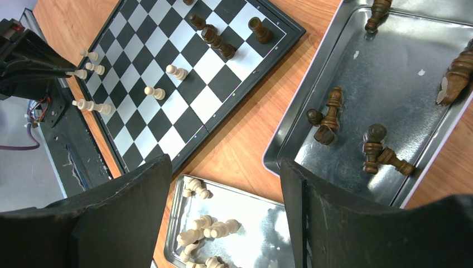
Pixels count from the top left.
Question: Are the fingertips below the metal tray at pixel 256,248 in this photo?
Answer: no

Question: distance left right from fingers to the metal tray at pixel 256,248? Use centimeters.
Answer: right 3.2

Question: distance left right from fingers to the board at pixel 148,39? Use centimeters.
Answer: left 12.7

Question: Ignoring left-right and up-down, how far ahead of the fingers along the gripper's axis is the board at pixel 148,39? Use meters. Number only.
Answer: 0.264

